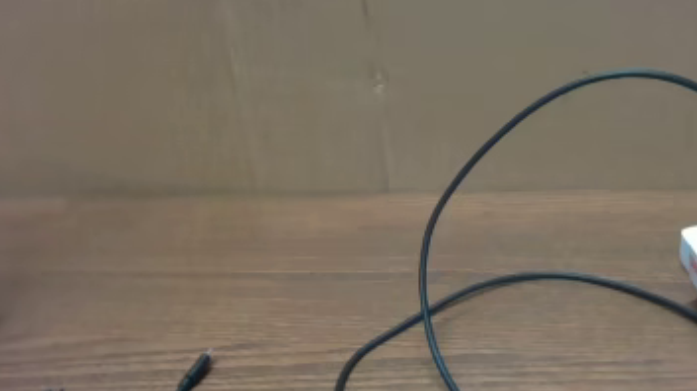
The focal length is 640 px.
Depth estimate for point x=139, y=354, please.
0.468 metres.
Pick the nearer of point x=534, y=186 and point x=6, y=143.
Point x=534, y=186.
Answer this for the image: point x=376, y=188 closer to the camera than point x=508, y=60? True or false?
False.
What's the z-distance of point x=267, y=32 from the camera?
0.632 metres.
